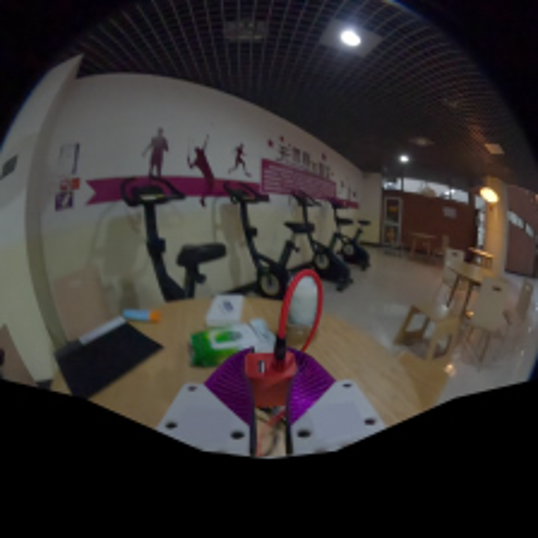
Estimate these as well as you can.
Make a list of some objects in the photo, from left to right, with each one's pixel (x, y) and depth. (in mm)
1. black exercise bike: [157, 193], 1362 mm
2. green wet wipes pack: [212, 347], 448 mm
3. black exercise bike: [272, 277], 2120 mm
4. white cup: [303, 301], 537 mm
5. black exercise bike: [325, 260], 3316 mm
6. black exercise bike: [349, 250], 4275 mm
7. wooden table: [397, 390], 321 mm

